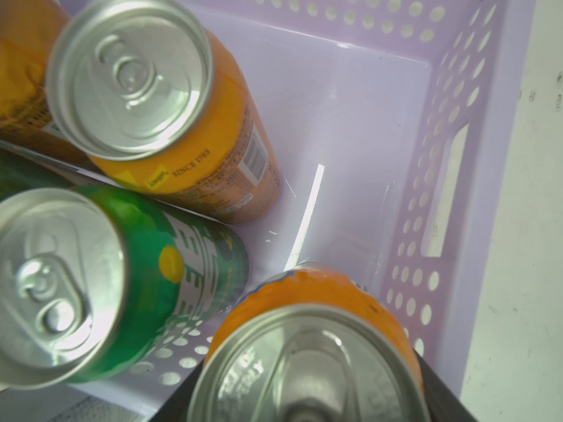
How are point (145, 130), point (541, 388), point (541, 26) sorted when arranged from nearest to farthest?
point (145, 130) < point (541, 388) < point (541, 26)

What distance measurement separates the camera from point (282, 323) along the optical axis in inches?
2.25

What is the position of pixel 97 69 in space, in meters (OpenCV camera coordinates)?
(-0.061, -0.043, 0.084)

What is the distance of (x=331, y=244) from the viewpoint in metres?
0.178

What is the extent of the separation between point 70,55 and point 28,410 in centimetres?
14.3

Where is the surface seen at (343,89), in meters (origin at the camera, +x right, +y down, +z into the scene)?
(0.052, -0.093, 0.196)

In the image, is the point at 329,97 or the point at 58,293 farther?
the point at 329,97

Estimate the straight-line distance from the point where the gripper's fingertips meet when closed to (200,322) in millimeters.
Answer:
51

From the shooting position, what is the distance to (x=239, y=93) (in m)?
0.086

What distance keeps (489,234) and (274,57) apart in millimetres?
195

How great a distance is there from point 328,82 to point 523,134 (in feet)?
0.523

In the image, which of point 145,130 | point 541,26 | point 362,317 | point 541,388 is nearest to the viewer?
point 362,317

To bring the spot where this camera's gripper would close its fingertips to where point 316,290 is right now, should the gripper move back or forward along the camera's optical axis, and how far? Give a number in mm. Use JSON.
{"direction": "back", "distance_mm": 28}

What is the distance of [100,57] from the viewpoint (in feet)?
0.276

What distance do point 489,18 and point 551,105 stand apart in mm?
116

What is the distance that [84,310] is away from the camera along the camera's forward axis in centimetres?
7.2

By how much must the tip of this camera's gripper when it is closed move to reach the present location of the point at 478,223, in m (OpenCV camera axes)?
(0.079, -0.049, 0.004)

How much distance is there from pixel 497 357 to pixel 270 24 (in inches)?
11.69

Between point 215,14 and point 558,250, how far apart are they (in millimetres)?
325

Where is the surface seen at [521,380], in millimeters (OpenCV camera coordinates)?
(170, 112, 152)

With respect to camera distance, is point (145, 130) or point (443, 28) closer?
point (145, 130)

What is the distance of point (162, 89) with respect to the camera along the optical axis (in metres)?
0.081

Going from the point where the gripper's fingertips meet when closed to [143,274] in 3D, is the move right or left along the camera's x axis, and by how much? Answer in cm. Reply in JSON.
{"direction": "left", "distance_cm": 4.9}

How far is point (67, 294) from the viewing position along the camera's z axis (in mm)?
73

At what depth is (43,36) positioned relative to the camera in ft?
0.329

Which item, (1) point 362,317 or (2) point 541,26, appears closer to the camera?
(1) point 362,317

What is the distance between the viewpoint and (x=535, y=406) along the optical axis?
149 mm
